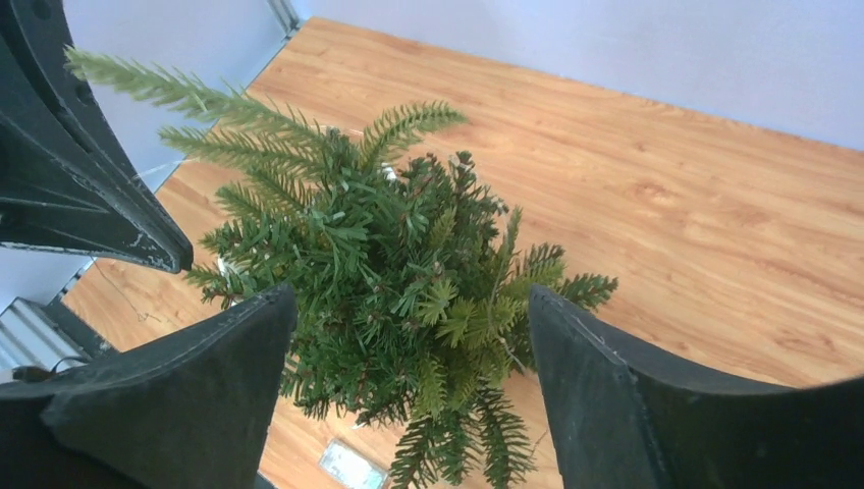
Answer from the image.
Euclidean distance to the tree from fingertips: 42 millimeters
